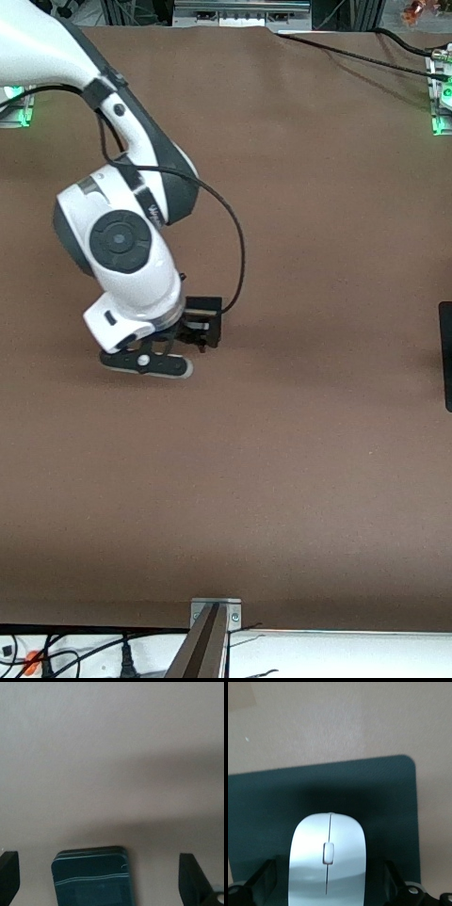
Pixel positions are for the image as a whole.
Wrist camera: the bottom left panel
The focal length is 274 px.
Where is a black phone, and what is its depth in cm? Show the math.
Pixel: (93, 882)
Opposite edges: (56, 894), (132, 885)
Apparent size = sqrt((132 - 56)**2 + (894 - 885)**2) = 77 px
True size ~ 7.1 cm
Depth = focal length * true size / apparent size = 274 * 7.1 / 77 = 25.3 cm
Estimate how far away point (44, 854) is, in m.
0.27
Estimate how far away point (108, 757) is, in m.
0.25
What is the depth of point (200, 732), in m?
0.24
